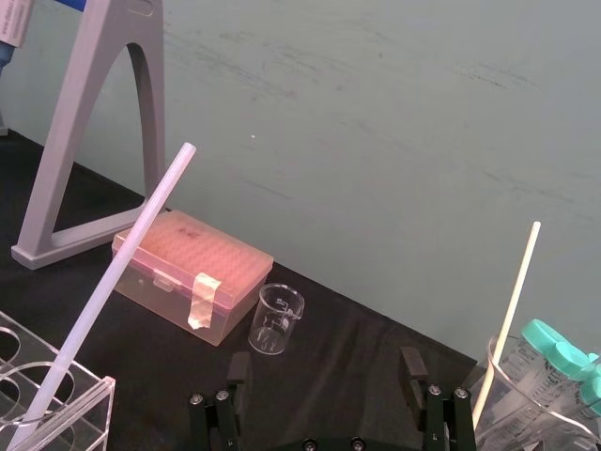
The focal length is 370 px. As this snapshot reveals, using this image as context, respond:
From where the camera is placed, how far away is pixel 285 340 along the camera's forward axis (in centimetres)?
31.5

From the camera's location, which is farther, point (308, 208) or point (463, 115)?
point (308, 208)

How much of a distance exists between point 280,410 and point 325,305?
14.6 cm

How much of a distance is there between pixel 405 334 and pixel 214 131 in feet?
1.731

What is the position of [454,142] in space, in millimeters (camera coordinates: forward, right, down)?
(596, 244, -144)

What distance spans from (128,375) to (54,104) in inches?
31.30

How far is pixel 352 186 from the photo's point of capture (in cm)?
67.1

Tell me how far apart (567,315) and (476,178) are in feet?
0.935

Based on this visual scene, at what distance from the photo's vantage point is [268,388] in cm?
28.5

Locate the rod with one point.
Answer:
(114,283)

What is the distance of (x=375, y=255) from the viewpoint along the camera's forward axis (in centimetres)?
70.1

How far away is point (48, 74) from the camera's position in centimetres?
78.9

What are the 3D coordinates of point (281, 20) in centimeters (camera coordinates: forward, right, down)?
(61.8, -3.9, -35.6)

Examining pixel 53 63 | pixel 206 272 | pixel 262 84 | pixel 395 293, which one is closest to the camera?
pixel 206 272

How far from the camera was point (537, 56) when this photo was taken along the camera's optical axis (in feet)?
1.730

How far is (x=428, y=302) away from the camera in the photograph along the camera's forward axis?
69.8 centimetres

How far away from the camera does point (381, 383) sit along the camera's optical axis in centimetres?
32.9

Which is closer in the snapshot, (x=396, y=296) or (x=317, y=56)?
(x=317, y=56)
